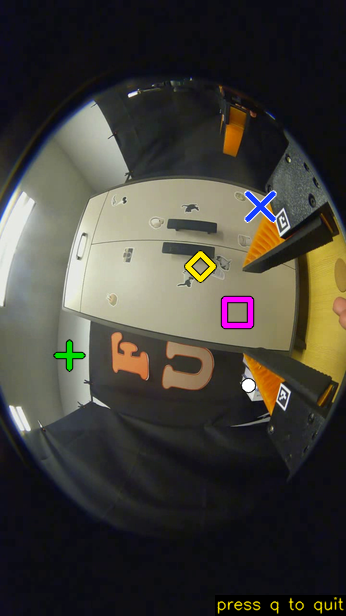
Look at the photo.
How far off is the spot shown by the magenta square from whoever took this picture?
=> about 34.9 centimeters
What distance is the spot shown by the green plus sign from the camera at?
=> about 111.6 centimeters
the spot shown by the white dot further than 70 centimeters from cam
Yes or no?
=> no
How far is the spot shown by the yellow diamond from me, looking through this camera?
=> about 36.6 centimeters
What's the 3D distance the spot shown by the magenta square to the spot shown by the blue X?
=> about 35.0 centimeters
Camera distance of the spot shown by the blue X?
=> about 32.5 centimeters
